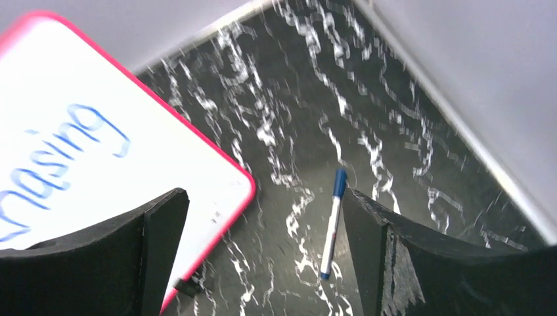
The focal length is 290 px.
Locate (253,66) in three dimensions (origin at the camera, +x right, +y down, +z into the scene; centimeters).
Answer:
(-4.7, -17.0, 51.5)

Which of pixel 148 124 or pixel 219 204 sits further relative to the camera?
pixel 219 204

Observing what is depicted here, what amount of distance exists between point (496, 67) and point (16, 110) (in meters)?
0.480

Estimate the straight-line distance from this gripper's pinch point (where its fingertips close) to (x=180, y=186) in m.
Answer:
0.224

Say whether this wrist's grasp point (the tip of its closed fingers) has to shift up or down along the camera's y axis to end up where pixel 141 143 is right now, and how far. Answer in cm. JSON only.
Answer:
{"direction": "up", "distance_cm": 3.7}

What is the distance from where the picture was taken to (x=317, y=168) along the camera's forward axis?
1.309ft

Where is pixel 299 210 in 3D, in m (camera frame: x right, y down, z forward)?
(0.028, 0.066, 0.383)

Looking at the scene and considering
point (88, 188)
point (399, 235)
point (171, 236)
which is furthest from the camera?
point (88, 188)

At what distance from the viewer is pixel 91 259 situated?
0.073 meters

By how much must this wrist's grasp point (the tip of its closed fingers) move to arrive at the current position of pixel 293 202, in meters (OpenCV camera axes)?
(0.028, 0.039, 0.240)

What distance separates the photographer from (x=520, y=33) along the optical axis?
0.805 ft

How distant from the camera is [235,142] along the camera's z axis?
1.509 feet

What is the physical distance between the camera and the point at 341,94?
0.435m

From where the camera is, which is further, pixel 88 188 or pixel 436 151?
pixel 436 151

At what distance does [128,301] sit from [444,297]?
0.299 feet

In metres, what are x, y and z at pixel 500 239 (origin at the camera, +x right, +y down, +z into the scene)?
(0.237, 0.085, 0.302)

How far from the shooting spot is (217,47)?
0.568 m

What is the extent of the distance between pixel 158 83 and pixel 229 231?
1.175 ft

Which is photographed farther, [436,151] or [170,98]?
[170,98]

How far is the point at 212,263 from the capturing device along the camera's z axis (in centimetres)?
38.9

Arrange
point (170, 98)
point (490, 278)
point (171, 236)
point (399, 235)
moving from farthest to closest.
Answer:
point (170, 98) → point (171, 236) → point (399, 235) → point (490, 278)

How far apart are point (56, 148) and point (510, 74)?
0.460 m

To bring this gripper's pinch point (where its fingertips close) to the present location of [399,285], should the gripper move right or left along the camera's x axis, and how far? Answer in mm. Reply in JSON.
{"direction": "right", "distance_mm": 44}

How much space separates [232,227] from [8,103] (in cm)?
27.6

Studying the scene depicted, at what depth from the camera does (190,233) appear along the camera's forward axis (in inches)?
14.06

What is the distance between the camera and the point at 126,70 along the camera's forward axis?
304mm

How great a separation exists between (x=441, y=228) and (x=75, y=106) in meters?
0.418
